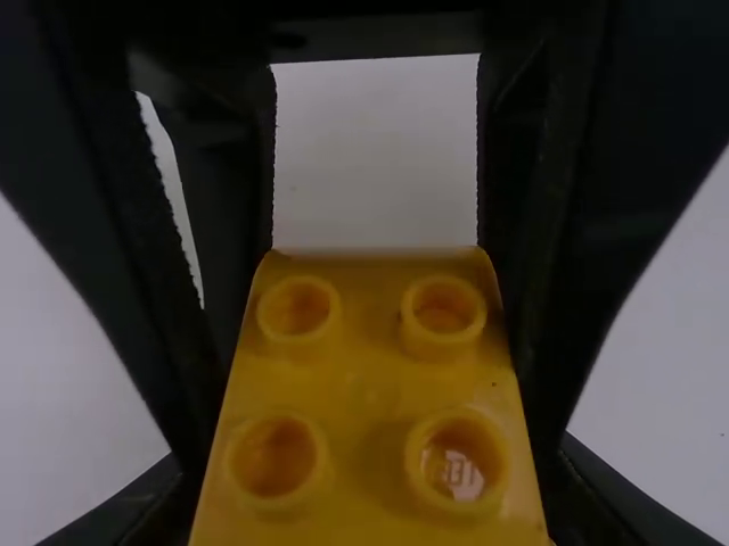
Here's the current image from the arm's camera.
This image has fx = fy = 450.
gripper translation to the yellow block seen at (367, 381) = 1 mm to the left, then 34 mm up, then 23 mm back
